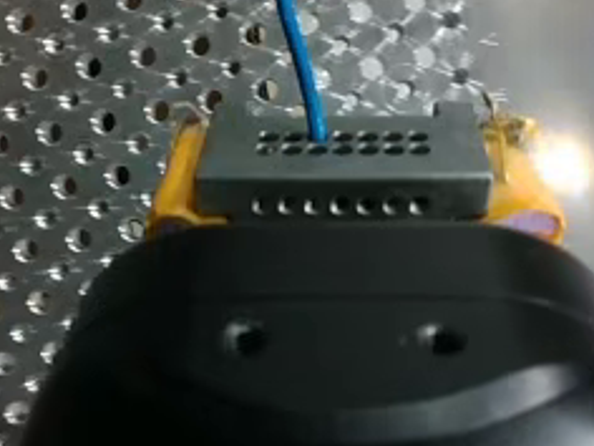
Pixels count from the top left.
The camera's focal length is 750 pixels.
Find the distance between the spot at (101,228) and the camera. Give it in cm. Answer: About 28.3 cm
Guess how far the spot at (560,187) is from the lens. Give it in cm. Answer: About 27.9 cm
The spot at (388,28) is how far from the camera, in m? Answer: About 0.274 m
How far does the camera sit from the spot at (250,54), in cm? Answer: About 27.5 cm
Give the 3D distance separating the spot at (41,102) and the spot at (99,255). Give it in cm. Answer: About 6.0 cm
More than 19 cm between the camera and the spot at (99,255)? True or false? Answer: True
